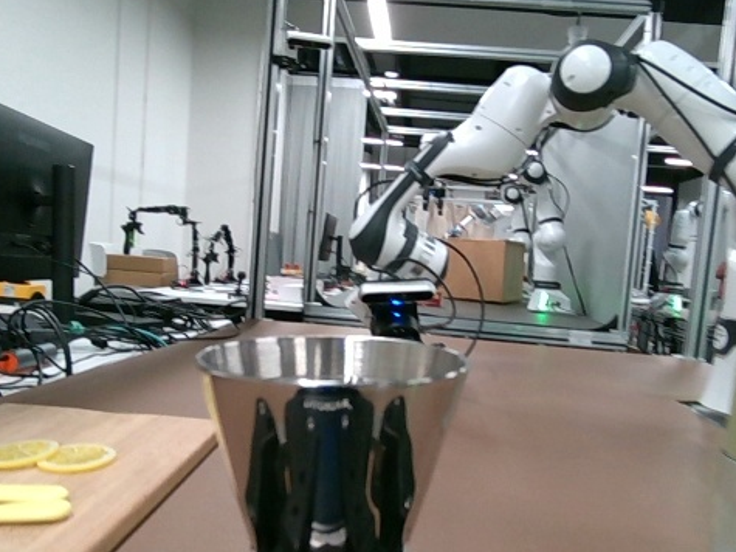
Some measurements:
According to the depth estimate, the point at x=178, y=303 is 154.1 centimetres from the camera.
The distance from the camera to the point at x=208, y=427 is 60.8 centimetres.
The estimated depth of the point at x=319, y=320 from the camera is 207.5 centimetres.
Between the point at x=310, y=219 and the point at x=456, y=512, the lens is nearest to the point at x=456, y=512.
